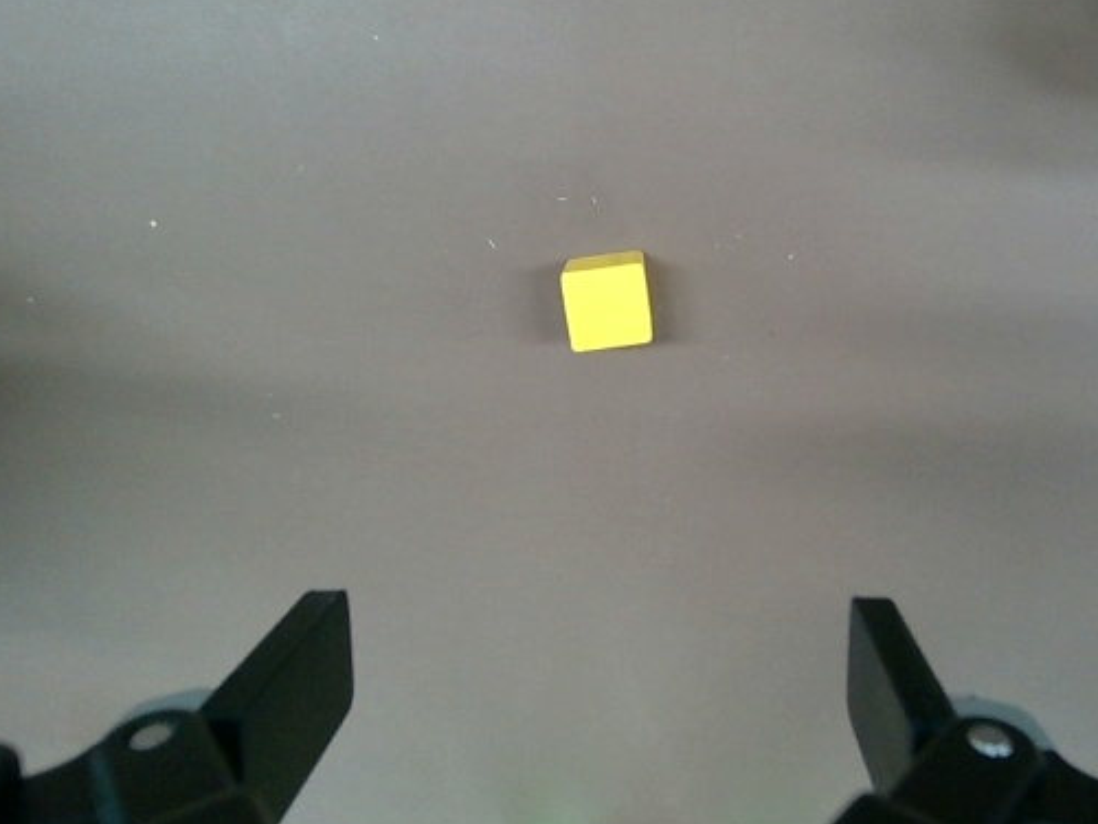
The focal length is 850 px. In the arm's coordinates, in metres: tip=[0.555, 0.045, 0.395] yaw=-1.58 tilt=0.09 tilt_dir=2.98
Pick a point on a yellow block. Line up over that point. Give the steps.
Yellow block: pixel (602, 284)
Spot straight below the gripper: (647, 289)
Gap right in the image ≈ -0.026 m
Gap up in the image ≈ 0.004 m
Image right, in the arm's axes = (cos(yaw), sin(yaw)) = (cos(-1.58), sin(-1.58)) = (-0.009, -1.000)
Image up, in the arm's axes = (-sin(yaw), cos(yaw)) = (1.000, -0.009)
Move = gap right * image right + gap up * image up = -0.026 * (-0.009, -1.000) + 0.004 * (1.000, -0.009) = (0.004, 0.026) m
Target = tip + move = (0.555, 0.045) + (0.004, 0.026) = (0.559, 0.071) m
Distance to move = sqrt(0.004^2 + 0.026^2) = 0.026 m
Lined up to begin with (within 0.02 m)? 0.026 >= 0.02, so no
